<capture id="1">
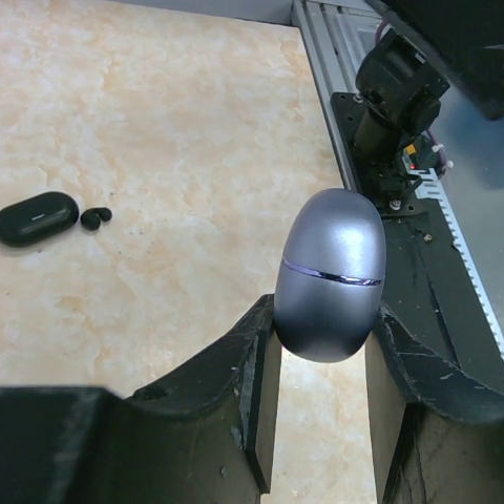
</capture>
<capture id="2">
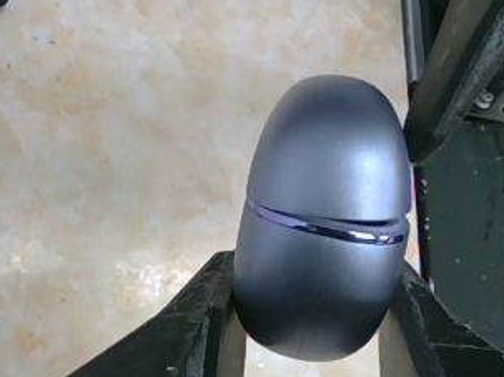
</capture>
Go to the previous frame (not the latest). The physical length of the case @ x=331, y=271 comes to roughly four centimetres.
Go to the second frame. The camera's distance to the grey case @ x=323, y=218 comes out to eleven centimetres.
